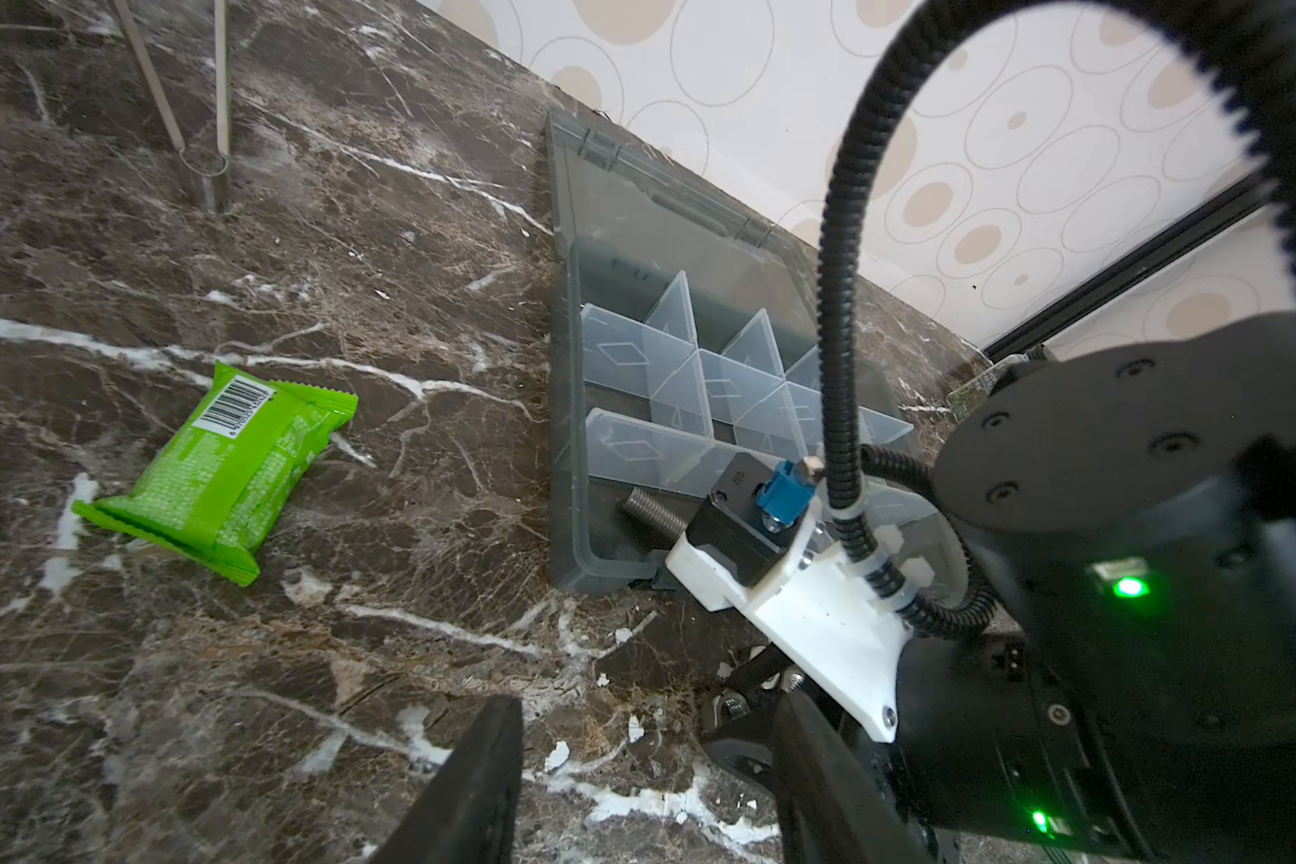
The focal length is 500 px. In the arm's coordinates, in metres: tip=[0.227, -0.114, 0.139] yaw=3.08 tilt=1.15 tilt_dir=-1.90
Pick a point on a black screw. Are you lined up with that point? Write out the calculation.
Black screw: at (1170, 445)
Where the gripper would land if lowered straight down: (457, 776)
Offset right in the image ≈ 0.070 m
Offset up in the image ≈ 0.039 m
Image right, in the arm's axes = (cos(yaw), sin(yaw)) = (cos(3.08), sin(3.08)) = (-0.998, 0.062)
Image up, in the arm's axes = (-sin(yaw), cos(yaw)) = (-0.062, -0.998)
Move = offset right · image right + offset up · image up = 0.070 · (-0.998, 0.062) + 0.039 · (-0.062, -0.998) = (-0.072, -0.035) m
Goal = tip + move = (0.227, -0.114) + (-0.072, -0.035) = (0.155, -0.149) m
Distance to move = √((-0.072)² + (-0.035)²) = 0.080 m
Lined up (within 0.02 m)? 0.080 ≥ 0.02, so no
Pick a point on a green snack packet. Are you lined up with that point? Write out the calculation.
Green snack packet: at (204, 503)
Where the gripper would land if lowered straight down: (457, 776)
Offset right in the image ≈ -0.105 m
Offset up in the image ≈ 0.072 m
Image right, in the arm's axes = (cos(yaw), sin(yaw)) = (cos(3.08), sin(3.08)) = (-0.998, 0.062)
Image up, in the arm's axes = (-sin(yaw), cos(yaw)) = (-0.062, -0.998)
Move = offset right · image right + offset up · image up = -0.105 · (-0.998, 0.062) + 0.072 · (-0.062, -0.998) = (0.100, -0.078) m
Goal = tip + move = (0.227, -0.114) + (0.100, -0.078) = (0.327, -0.192) m
Distance to move = √(0.100² + (-0.078)²) = 0.127 m
Lined up (within 0.02 m)? 0.127 ≥ 0.02, so no
